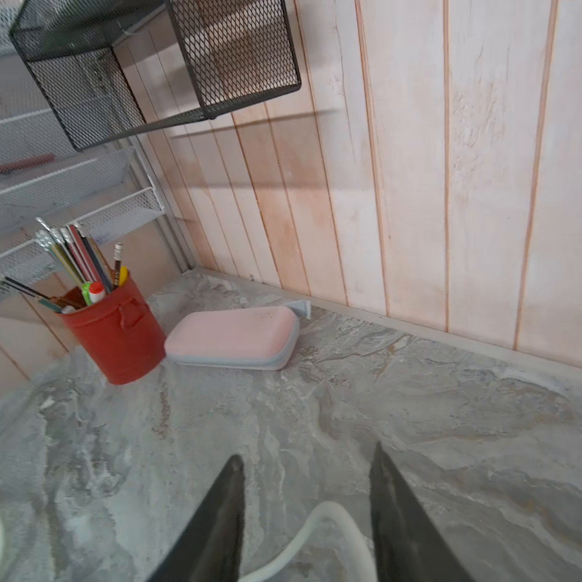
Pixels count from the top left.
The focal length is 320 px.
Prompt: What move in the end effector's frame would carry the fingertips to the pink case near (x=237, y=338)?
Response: Left by 9.0 cm, down by 13.4 cm and forward by 25.6 cm

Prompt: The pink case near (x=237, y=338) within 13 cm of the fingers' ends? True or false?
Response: False

